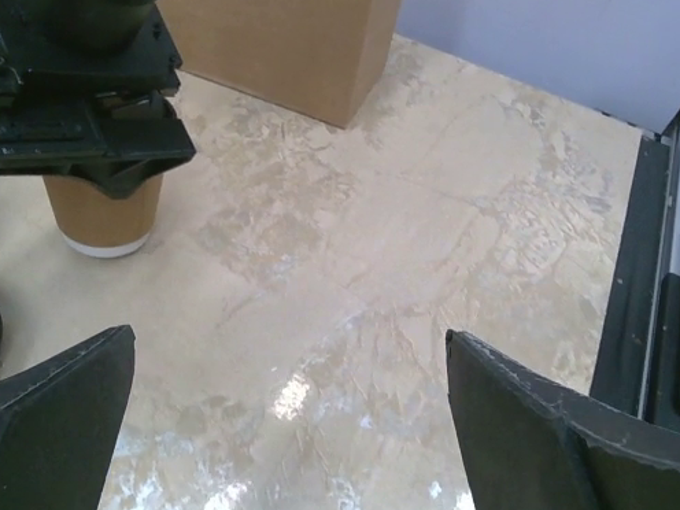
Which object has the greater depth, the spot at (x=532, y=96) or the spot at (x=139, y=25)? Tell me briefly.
The farther one is the spot at (x=532, y=96).
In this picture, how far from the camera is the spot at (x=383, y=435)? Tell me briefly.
I'd say 321 mm.
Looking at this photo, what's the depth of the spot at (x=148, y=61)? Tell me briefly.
245 mm, roughly.
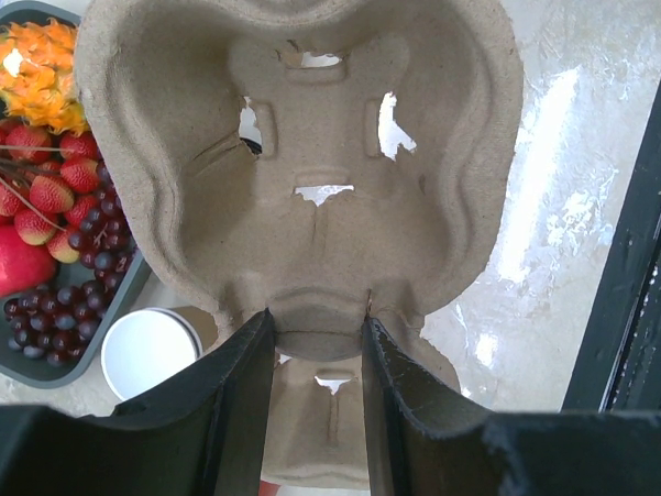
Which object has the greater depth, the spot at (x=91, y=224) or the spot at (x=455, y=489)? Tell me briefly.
The farther one is the spot at (x=91, y=224).
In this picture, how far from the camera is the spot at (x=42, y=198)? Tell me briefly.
I'd say 421 mm.
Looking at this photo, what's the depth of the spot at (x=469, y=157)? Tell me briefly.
104 mm, roughly.
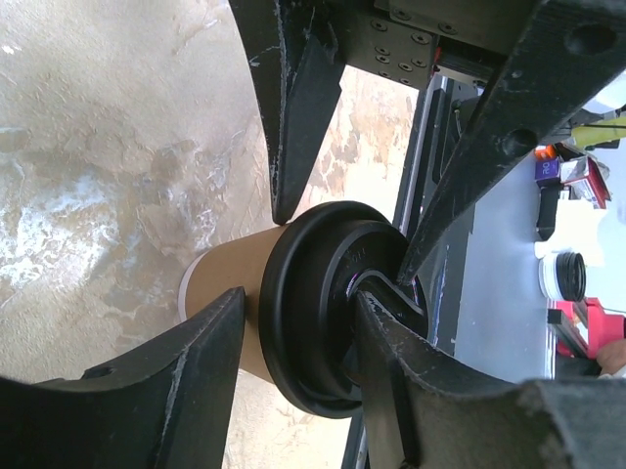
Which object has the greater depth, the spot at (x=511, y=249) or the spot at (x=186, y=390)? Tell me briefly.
The farther one is the spot at (x=511, y=249).
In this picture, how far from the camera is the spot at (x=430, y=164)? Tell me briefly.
I'd say 435 mm.
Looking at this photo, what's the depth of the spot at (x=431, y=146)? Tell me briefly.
442 mm, roughly.
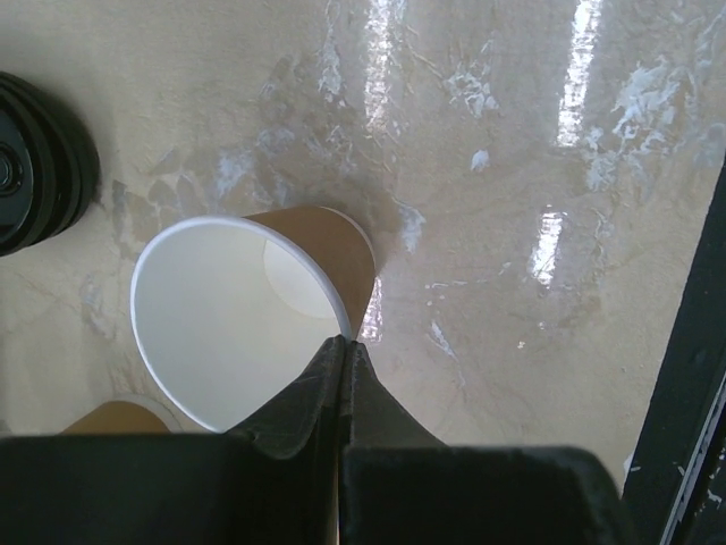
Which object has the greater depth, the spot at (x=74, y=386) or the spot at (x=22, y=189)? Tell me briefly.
The farther one is the spot at (x=74, y=386).
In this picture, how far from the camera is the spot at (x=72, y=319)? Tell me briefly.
I'd say 295 mm.
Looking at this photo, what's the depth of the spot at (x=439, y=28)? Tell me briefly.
198 mm, roughly.
